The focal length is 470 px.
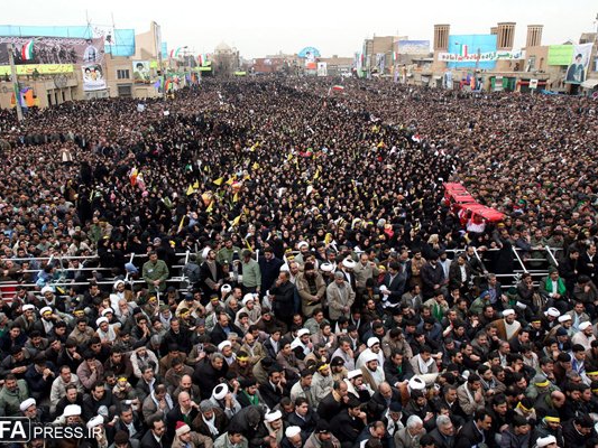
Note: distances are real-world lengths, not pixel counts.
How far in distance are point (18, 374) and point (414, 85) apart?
6153 centimetres

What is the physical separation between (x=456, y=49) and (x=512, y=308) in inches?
2269

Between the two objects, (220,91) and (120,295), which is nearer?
(120,295)

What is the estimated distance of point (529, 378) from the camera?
5.33 metres

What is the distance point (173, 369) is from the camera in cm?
521

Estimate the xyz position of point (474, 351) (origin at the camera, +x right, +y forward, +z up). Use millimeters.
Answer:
(2132, 5748, -1552)

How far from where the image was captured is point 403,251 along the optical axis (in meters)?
7.43

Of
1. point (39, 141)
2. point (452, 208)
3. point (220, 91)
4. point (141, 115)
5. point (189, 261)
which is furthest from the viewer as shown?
point (220, 91)

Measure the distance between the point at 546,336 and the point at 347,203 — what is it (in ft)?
20.0

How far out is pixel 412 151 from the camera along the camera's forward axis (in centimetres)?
2031

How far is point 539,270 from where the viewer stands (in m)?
8.40

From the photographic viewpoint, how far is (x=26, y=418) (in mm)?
4613

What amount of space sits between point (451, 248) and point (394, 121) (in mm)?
23353

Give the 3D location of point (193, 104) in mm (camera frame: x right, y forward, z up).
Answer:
(-8870, 39170, 10044)

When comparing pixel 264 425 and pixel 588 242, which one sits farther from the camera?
pixel 588 242

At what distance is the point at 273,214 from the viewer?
1116 cm

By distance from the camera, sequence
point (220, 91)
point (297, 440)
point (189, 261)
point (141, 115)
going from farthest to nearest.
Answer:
point (220, 91) → point (141, 115) → point (189, 261) → point (297, 440)

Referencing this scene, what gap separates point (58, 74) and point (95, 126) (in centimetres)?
1832

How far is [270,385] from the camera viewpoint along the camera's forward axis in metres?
5.02

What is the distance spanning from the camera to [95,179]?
613 inches

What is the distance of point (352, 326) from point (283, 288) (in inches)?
42.9

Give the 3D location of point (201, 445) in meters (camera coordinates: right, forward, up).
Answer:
(-0.91, 4.36, -2.07)

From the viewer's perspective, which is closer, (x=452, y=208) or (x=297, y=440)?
(x=297, y=440)
